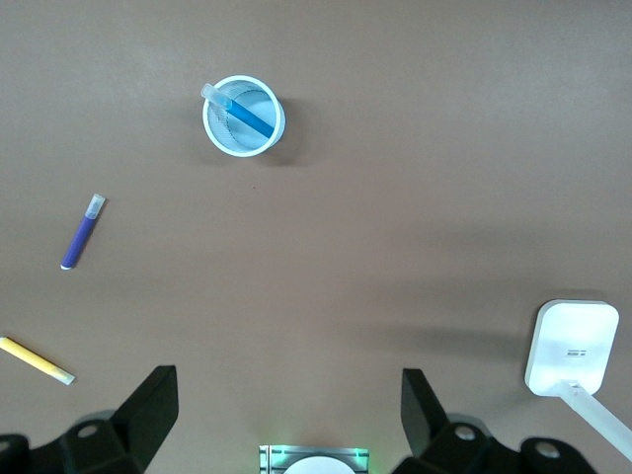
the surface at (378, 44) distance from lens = 50.6 centimetres
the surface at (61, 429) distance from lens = 67.1 centimetres
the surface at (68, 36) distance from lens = 50.7 centimetres
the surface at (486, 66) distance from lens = 51.0 centimetres
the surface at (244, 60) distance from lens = 51.3 centimetres
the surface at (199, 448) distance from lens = 67.8 centimetres
